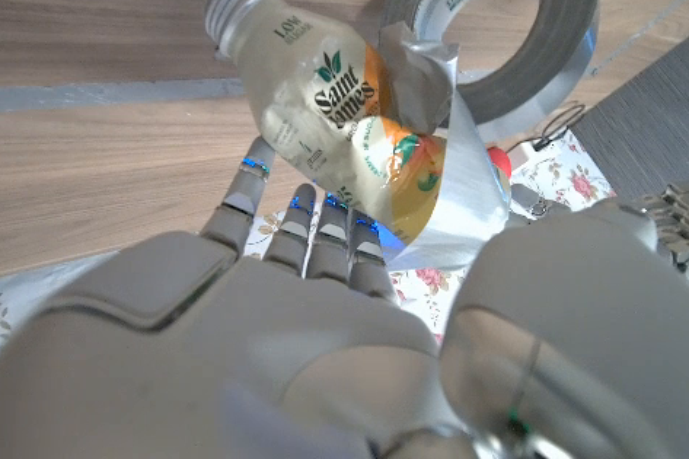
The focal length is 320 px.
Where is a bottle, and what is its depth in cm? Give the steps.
Pixel: (310, 67)
Opposite edges: (277, 152), (373, 48)
Apparent size = sqrt((373 - 277)**2 + (152 - 48)**2) = 142 px
Actual size ~ 5.6 cm
Distance = focal length * actual size / apparent size = 320 * 5.6 / 142 = 12.6 cm
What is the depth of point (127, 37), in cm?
19.3
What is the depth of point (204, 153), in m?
0.313
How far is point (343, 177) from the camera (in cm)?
13.1
